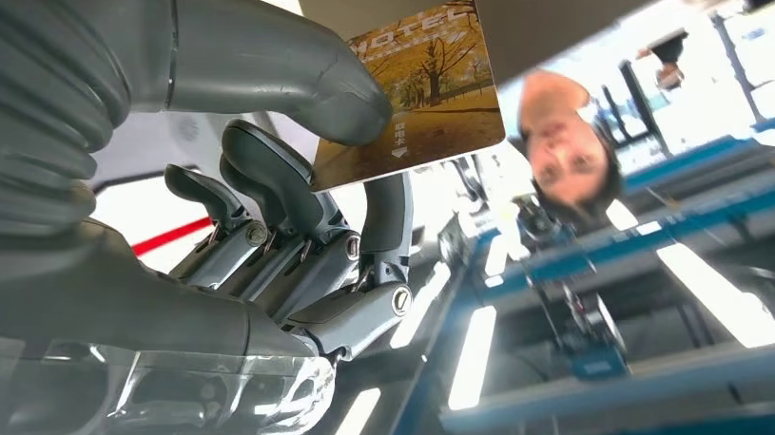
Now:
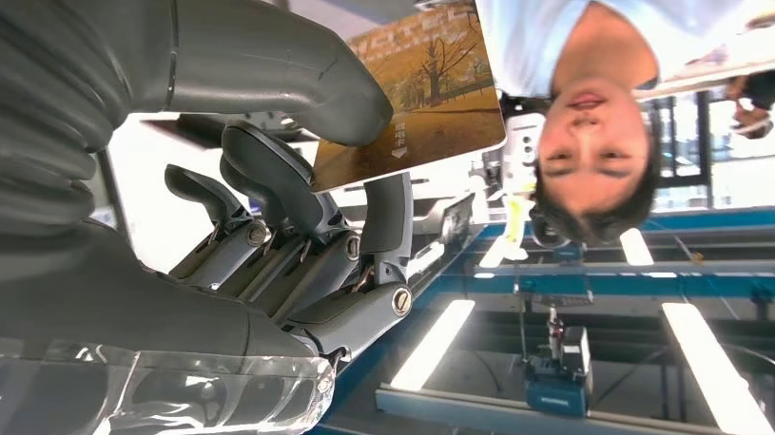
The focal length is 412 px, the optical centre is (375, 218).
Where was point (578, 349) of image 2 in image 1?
[599, 314]
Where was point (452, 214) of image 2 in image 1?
[445, 235]
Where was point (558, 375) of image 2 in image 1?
[592, 344]
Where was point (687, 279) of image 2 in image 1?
[670, 224]
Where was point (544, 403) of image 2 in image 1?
[589, 372]
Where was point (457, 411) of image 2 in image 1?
[518, 408]
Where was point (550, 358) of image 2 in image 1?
[580, 332]
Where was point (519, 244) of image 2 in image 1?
[519, 241]
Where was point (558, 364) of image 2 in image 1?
[588, 335]
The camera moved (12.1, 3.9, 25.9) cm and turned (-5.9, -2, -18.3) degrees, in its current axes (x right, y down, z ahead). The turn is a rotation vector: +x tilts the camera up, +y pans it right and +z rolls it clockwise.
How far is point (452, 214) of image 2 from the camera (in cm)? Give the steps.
Match in image 1: (445, 235)
Lens distortion: small
With the camera's turn undone = (445, 235) rotated by (5.9, 2, 18.3) degrees = (457, 217)
Parallax in x = 457 - 452 = 5 px, too small to triangulate
Estimated depth ~ 506.5 cm
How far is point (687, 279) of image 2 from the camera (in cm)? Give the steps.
Match in image 1: (670, 224)
Lens distortion: small
With the camera's turn undone = (670, 224) rotated by (5.9, 2, 18.3) degrees = (679, 278)
Parallax in x = 679 - 687 = -8 px, too small to triangulate
Estimated depth ~ 346.4 cm
